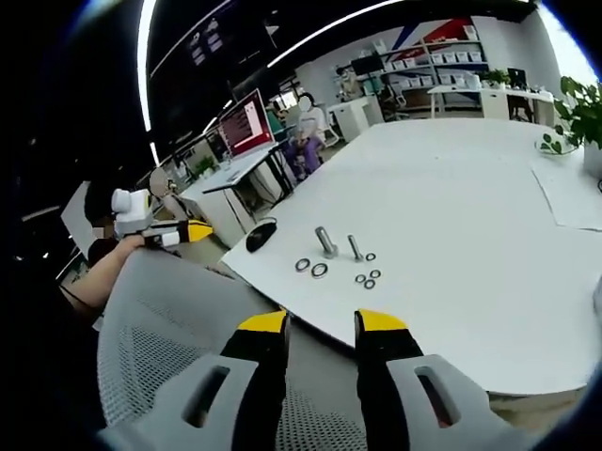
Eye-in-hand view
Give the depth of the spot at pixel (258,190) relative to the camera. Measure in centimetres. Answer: Its depth is about 282.4 centimetres.
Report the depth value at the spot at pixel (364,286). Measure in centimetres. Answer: The spot at pixel (364,286) sits about 30.8 centimetres away.
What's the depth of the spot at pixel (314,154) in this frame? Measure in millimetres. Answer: Estimated at 2484 millimetres.
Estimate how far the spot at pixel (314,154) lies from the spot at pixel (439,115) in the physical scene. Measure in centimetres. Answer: About 346.1 centimetres, straight-line.
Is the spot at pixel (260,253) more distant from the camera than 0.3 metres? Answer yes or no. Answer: Yes
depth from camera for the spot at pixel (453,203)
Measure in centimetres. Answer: 35.5 centimetres, roughly.
